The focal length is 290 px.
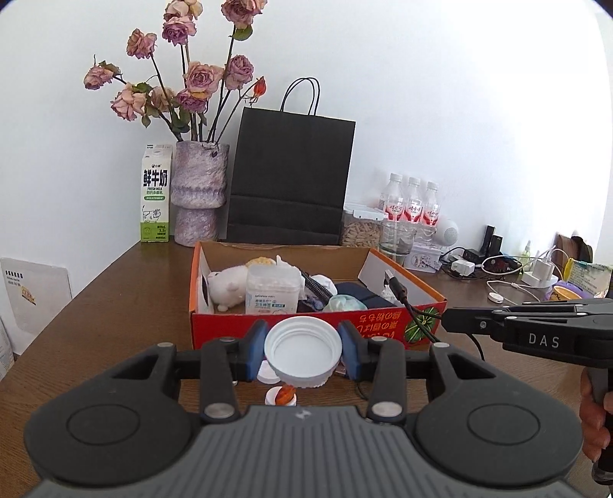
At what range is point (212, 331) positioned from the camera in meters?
0.27

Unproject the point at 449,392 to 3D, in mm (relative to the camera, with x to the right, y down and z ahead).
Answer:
(38, 36, 62)

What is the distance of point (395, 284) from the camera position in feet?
1.54

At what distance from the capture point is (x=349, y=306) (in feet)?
1.14

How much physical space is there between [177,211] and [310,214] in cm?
31.2

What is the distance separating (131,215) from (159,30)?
535 mm

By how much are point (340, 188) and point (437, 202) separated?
1.196 ft

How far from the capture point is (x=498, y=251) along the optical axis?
0.81 metres

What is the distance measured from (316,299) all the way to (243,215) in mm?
316

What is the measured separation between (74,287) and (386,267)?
3.125 ft

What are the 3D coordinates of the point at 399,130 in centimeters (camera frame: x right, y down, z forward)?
(26.5, -34.9, 70.9)

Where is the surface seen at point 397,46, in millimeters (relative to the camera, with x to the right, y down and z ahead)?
(265, -599, 620)

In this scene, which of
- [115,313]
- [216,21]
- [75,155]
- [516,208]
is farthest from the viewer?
[516,208]

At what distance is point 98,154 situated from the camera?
0.62 meters

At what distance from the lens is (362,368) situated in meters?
0.10

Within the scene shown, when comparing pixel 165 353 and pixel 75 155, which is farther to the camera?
pixel 75 155

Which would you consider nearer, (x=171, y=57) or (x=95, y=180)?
(x=171, y=57)

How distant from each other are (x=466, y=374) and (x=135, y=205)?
2.685 feet

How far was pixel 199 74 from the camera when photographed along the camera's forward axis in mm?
418

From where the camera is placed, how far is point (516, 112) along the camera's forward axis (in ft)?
2.34

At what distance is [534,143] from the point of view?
759mm

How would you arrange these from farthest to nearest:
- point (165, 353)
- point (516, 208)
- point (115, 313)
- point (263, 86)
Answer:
point (516, 208)
point (263, 86)
point (115, 313)
point (165, 353)

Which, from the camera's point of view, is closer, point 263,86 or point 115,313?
point 115,313
